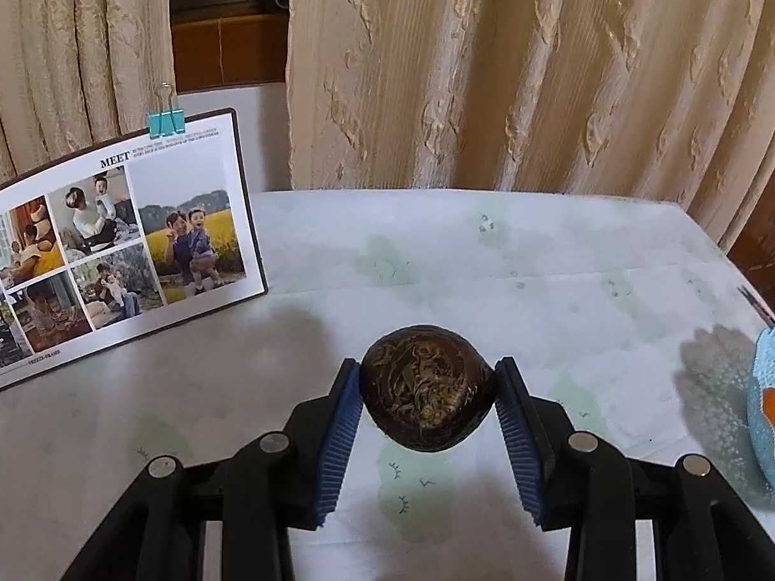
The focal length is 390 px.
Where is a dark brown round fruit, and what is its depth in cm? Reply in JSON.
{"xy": [427, 386], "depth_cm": 10.8}
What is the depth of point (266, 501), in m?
0.059
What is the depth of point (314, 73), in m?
0.478
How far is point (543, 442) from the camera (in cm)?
7.8
